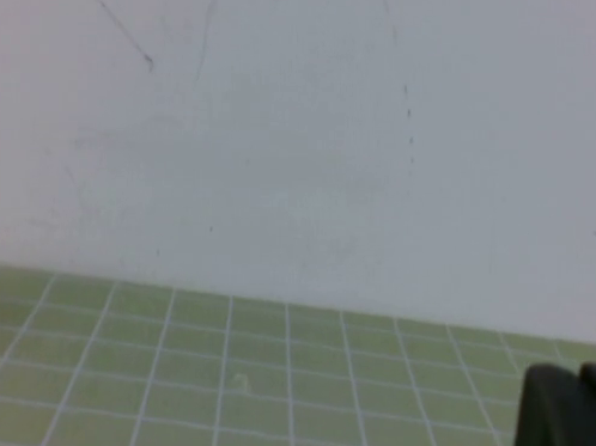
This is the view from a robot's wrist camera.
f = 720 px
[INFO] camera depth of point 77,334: 17.6 inches
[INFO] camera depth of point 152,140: 18.5 inches
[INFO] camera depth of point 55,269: 20.0 inches
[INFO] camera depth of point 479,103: 18.5 inches
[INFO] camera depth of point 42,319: 17.8 inches
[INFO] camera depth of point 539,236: 20.3 inches
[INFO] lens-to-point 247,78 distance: 17.9 inches
